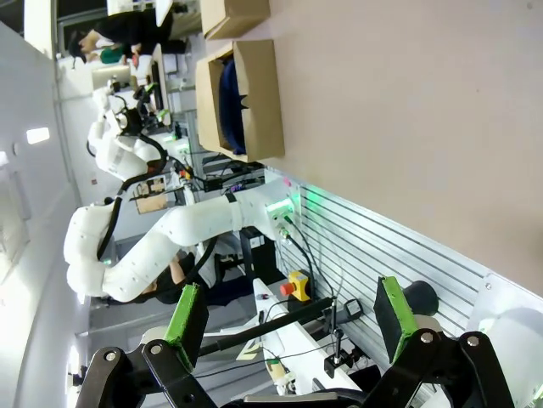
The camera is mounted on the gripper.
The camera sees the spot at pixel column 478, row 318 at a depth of 16.2 inches.
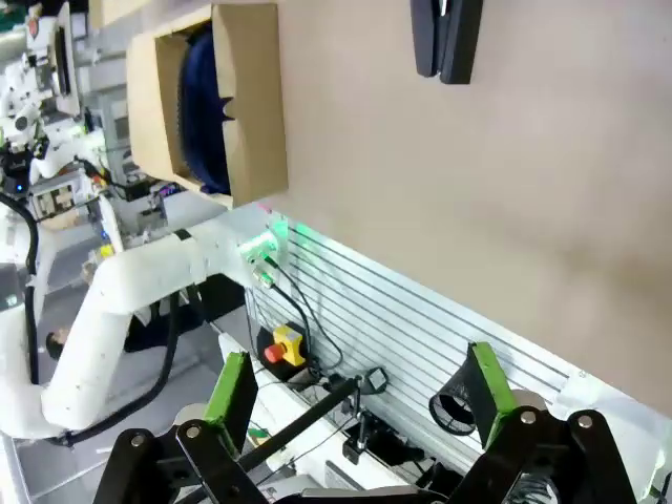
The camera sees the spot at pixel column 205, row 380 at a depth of 139.0 inches.
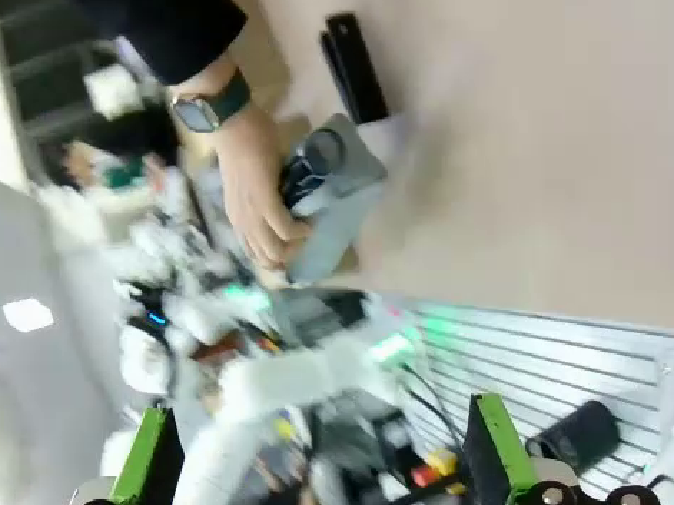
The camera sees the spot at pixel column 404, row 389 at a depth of 40.5 inches.
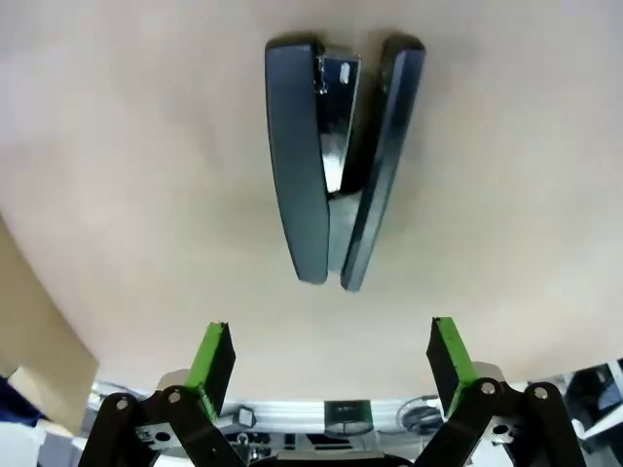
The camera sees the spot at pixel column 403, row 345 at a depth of 10.5 inches.
